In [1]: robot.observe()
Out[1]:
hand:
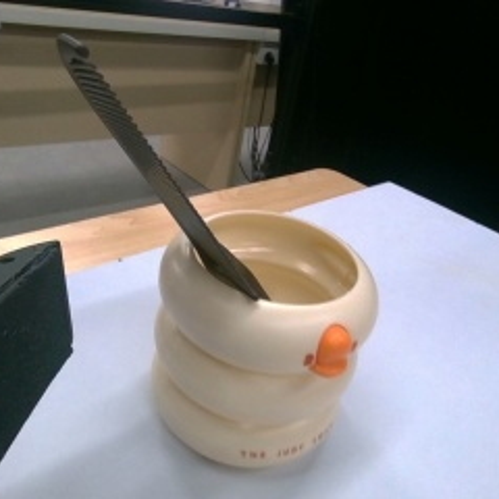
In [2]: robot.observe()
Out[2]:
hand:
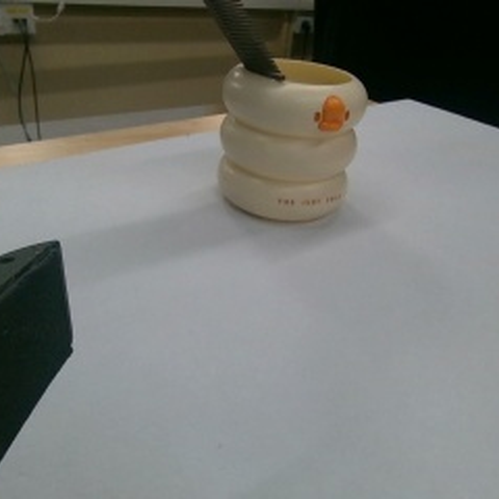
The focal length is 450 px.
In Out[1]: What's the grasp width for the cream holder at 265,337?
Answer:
Probably around 9.3 cm.
